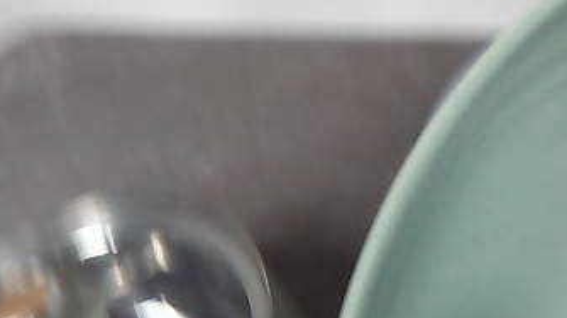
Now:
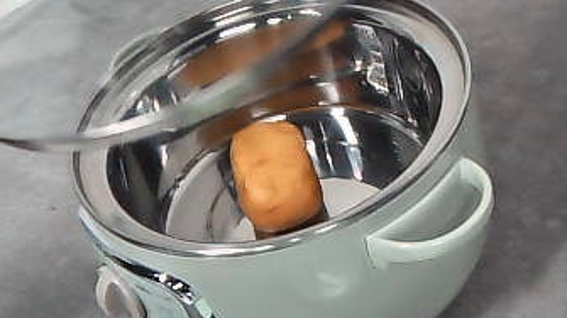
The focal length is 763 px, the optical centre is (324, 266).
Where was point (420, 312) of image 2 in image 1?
out of view
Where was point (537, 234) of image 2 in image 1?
out of view
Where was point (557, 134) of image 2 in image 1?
hidden
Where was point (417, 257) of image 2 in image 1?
out of view
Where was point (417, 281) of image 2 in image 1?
out of view
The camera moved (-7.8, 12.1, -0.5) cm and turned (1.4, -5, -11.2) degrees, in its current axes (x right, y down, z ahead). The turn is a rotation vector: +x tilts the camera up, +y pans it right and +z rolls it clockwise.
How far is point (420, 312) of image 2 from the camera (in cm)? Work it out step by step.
Match in image 1: out of view, so can't triangulate
Estimated depth: about 43.2 cm
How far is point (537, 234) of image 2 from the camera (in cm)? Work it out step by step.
Match in image 1: out of view, so can't triangulate
Estimated depth: about 51.1 cm
